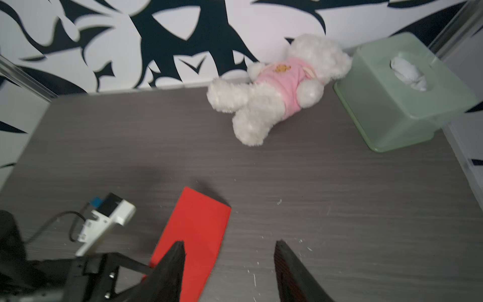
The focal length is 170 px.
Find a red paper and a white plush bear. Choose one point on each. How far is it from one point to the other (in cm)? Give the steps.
Red paper: pixel (198, 219), depth: about 32.5 cm
White plush bear: pixel (285, 88), depth: about 33.4 cm
Difference across the image: about 29.2 cm
Depth difference = 33.4 - 32.5 = 0.9 cm
Total distance = sqrt(difference across the image^2 + depth difference^2) = sqrt(29.2^2 + 0.9^2) = 29.2 cm
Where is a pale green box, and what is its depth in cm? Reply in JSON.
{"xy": [398, 115], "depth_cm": 29.2}
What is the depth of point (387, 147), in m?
0.343
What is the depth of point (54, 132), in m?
0.552
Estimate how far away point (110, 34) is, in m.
0.430
